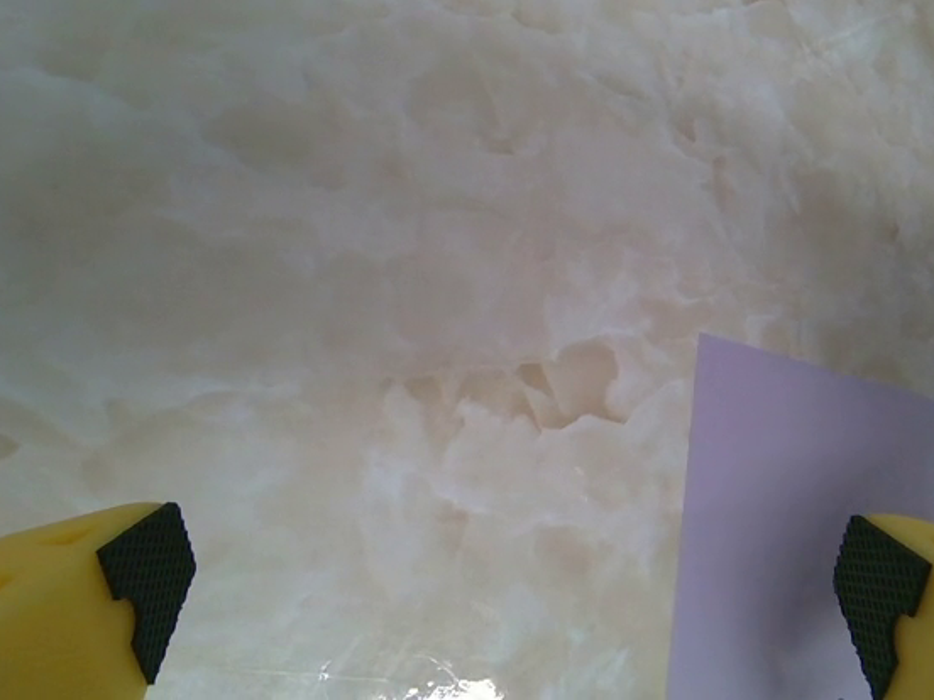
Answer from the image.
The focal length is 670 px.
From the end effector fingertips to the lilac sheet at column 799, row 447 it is 218 mm.
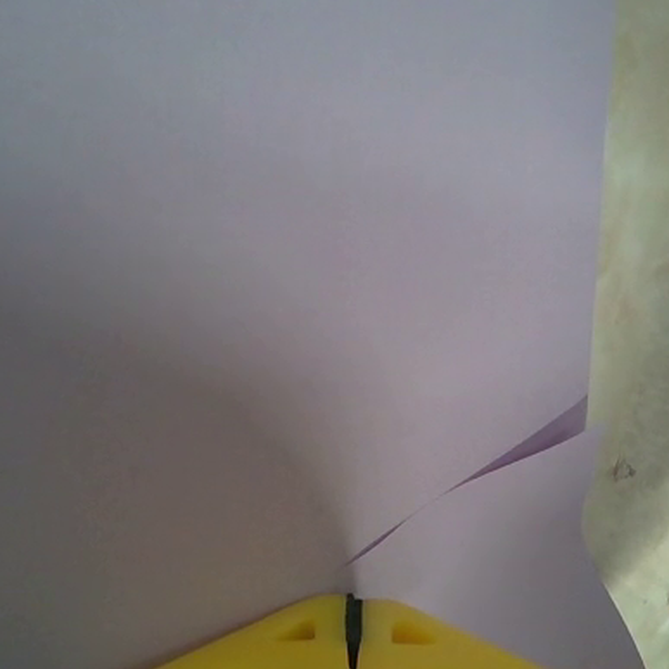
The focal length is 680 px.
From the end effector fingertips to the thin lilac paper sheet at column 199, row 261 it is 57 mm.
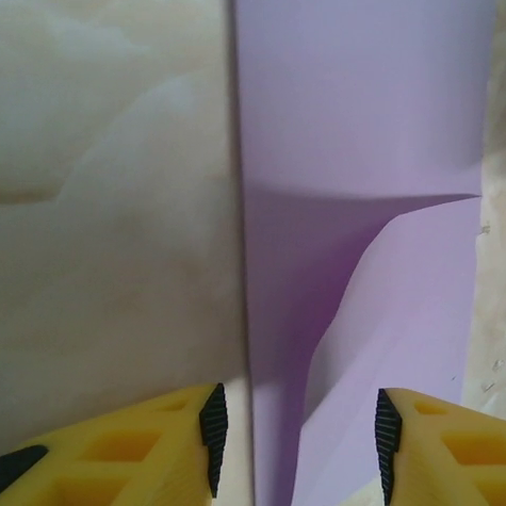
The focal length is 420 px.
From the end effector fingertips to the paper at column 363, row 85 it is 81 mm.
